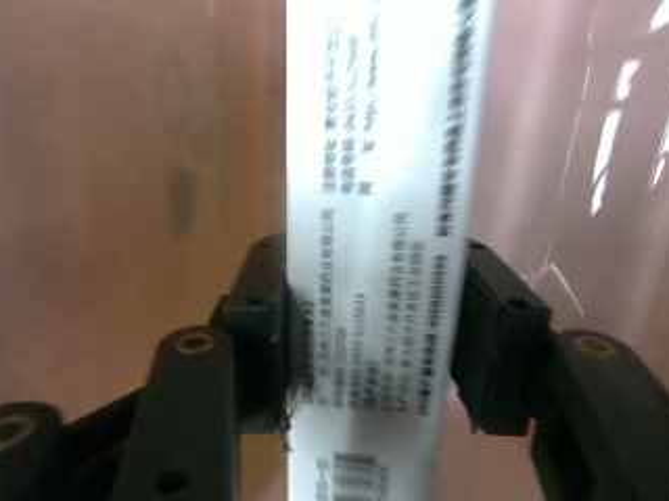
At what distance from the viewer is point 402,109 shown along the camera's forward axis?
0.064 metres

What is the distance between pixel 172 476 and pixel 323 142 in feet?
0.152

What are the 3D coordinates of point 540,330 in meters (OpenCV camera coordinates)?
(0.033, 0.013, 0.073)

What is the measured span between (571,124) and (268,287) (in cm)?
12.3

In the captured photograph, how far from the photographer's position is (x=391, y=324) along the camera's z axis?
0.073 m

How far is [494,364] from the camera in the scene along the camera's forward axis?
75 mm

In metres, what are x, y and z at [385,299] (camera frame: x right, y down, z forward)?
(0.008, 0.008, 0.072)

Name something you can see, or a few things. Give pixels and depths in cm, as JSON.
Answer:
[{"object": "white printed carton", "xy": [381, 209], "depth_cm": 6.8}]

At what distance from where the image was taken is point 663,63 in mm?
140

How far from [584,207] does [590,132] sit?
0.083ft

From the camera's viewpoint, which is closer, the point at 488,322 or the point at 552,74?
the point at 488,322

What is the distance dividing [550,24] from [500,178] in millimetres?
49

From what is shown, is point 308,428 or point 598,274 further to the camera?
point 598,274

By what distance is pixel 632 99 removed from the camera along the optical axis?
14.5cm

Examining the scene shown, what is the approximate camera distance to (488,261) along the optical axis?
90 millimetres

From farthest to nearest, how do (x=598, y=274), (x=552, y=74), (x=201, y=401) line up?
(x=598, y=274)
(x=552, y=74)
(x=201, y=401)

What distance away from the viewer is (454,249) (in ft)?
0.226

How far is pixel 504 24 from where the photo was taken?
141 millimetres
